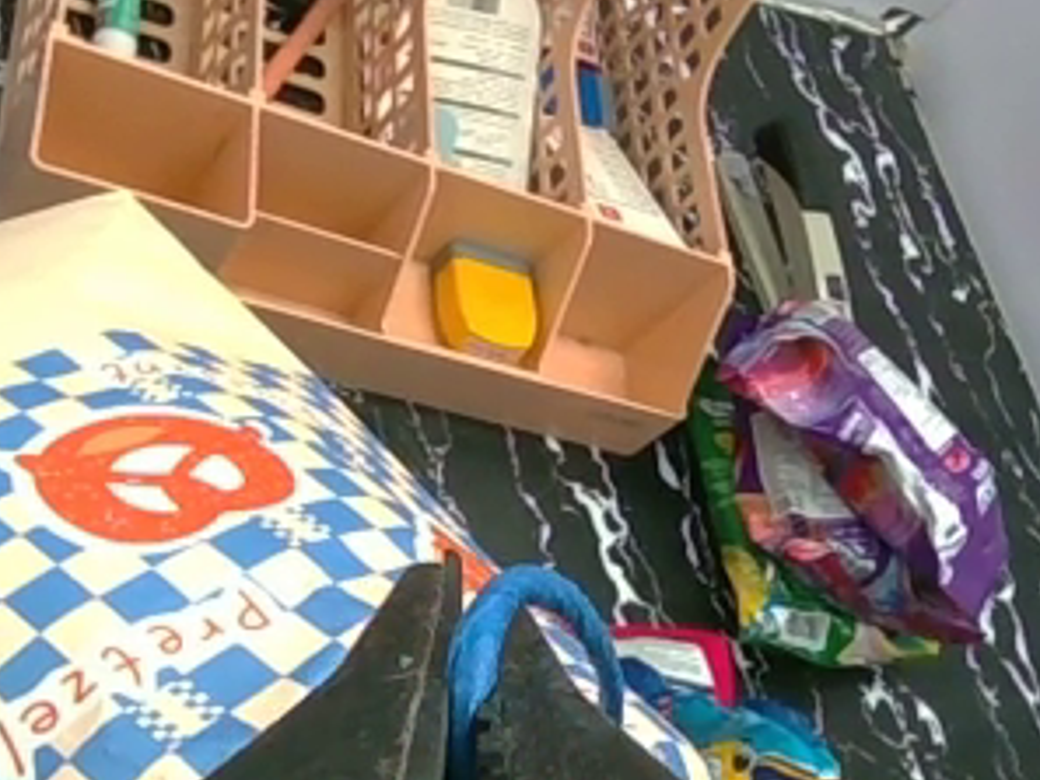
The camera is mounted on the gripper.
object length the glossy purple packet @ (880, 501):
16.5 cm
the glossy purple packet @ (880, 501) distance from lens:
62.9 cm
